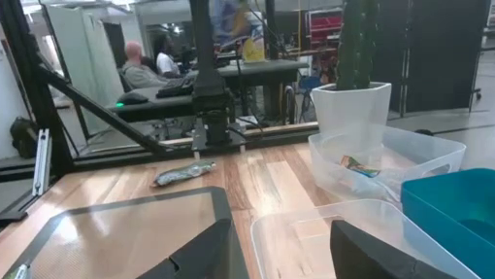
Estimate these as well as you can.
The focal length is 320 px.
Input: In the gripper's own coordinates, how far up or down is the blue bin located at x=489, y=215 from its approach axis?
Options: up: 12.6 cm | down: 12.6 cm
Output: down: 12.6 cm
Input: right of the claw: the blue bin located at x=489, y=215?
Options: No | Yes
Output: Yes
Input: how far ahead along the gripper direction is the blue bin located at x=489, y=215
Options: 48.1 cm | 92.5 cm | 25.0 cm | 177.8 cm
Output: 25.0 cm
